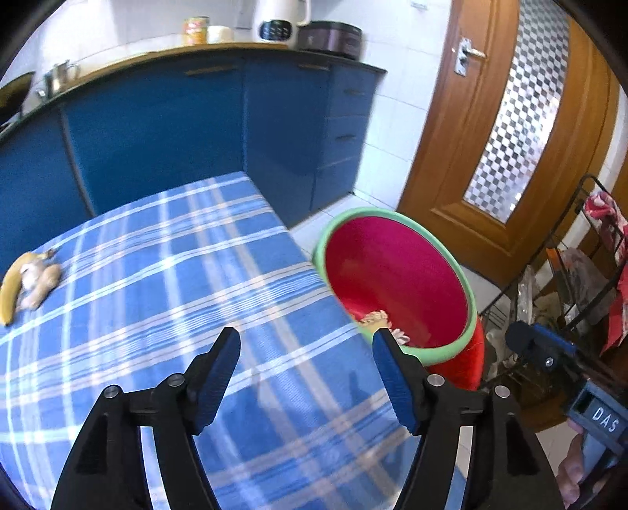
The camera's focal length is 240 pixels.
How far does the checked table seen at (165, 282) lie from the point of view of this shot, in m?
It's about 0.225 metres away.

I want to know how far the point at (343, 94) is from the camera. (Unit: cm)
80.6 centimetres.

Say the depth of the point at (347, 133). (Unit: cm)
Roughly 100.8 centimetres.

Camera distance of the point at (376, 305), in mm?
Roughly 510 millimetres from the viewpoint.

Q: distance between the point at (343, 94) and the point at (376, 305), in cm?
85.2 centimetres or so.

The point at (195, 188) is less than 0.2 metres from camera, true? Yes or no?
no

